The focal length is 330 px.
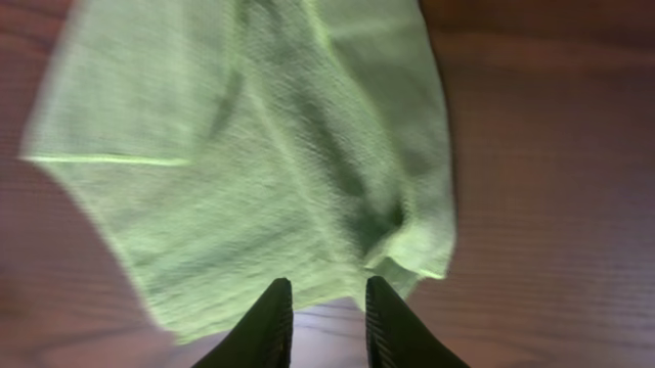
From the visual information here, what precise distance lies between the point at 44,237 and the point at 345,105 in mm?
217

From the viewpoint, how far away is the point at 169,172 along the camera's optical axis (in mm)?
200

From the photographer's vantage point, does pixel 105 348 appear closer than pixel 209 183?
No

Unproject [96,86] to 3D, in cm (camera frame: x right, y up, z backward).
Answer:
(-13.1, 5.5, -18.9)

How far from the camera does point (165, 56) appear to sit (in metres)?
0.182

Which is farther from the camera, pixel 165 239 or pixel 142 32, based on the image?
pixel 165 239

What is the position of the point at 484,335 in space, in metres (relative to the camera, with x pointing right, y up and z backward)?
(0.105, -0.101, -0.217)

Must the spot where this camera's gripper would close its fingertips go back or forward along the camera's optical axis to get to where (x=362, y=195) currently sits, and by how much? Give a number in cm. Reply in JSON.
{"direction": "forward", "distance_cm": 10.1}

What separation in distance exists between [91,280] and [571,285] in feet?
1.030

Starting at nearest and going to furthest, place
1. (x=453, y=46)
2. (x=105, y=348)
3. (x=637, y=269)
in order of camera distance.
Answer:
(x=453, y=46), (x=637, y=269), (x=105, y=348)

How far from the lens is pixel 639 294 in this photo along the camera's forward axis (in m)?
0.201

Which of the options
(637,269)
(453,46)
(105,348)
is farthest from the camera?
(105,348)

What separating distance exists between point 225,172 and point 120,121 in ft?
0.224

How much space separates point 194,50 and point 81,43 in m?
0.065

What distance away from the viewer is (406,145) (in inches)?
7.30

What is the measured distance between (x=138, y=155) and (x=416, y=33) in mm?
172

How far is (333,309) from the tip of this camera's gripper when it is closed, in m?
0.133

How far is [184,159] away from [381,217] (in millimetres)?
122

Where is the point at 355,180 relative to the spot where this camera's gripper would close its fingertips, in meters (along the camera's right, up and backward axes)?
(0.018, 0.036, -0.099)

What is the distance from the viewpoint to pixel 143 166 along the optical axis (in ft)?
0.657

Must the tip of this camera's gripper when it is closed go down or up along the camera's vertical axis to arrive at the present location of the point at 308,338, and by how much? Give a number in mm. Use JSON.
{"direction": "down", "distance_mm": 73}

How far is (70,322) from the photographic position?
239 millimetres

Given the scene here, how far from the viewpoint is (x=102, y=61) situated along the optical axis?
18.5cm

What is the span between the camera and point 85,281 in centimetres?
22.7

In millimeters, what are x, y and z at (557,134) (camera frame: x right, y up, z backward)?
(126, 26, -178)

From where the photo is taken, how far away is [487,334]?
0.217 metres
